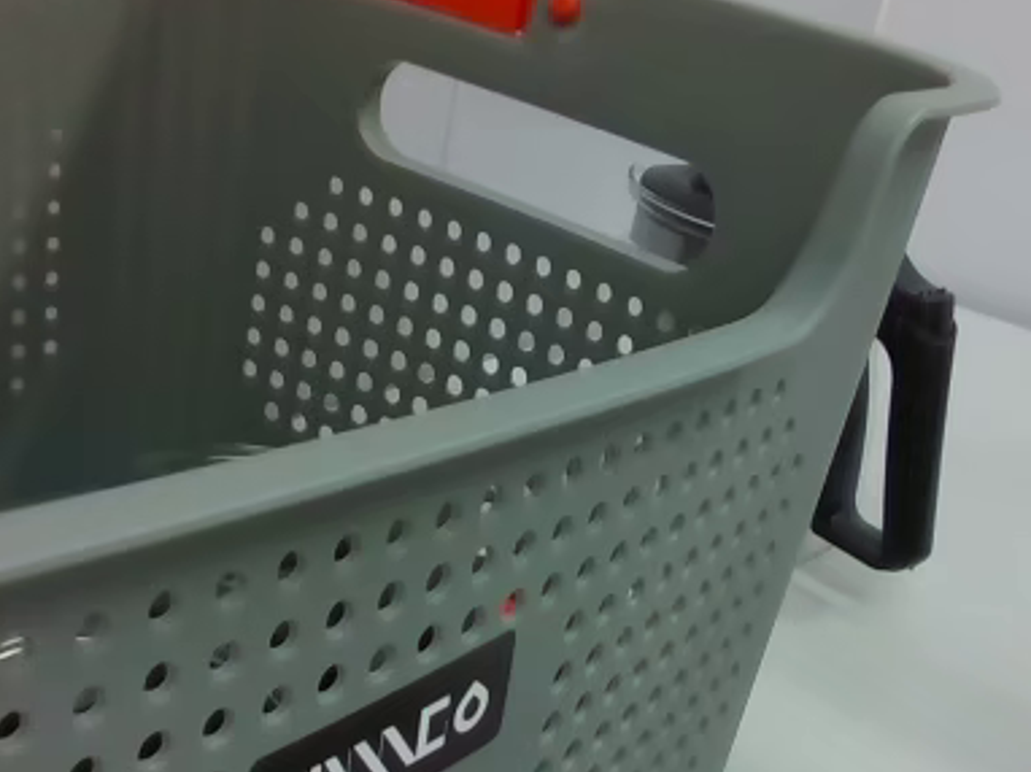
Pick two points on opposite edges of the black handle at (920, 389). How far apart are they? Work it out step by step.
True span ≈ 9.0 cm
Opposite edges: (864, 559), (952, 295)
Span in pixels = √((952 - 864)² + (559 - 295)²) = 278 px
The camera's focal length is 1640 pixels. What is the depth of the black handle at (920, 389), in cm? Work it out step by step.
Depth = focal length · true span / span in pixels = 1640 · 9.0 / 278 = 53.1 cm
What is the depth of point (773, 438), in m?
0.312
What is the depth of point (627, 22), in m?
0.391
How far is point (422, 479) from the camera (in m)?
0.221
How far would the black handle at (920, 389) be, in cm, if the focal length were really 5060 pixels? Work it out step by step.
Depth = focal length · true span / span in pixels = 5060 · 9.0 / 278 = 163.8 cm
